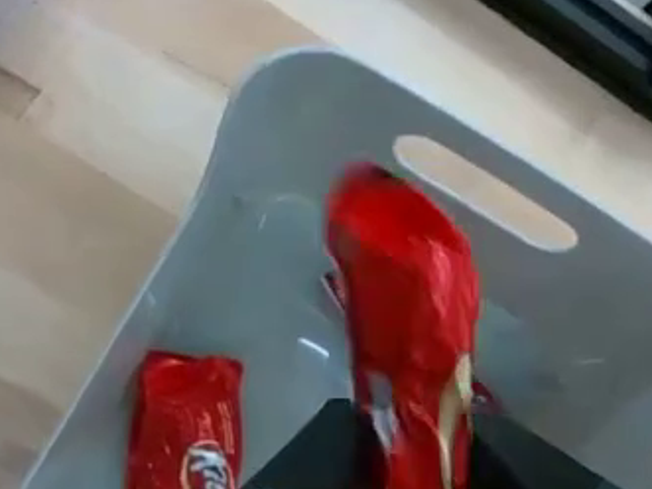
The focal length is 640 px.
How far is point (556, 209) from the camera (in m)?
0.167
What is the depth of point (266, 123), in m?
0.168
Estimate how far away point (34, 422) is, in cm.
20.0
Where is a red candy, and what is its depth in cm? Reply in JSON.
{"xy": [188, 415], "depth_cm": 18.6}
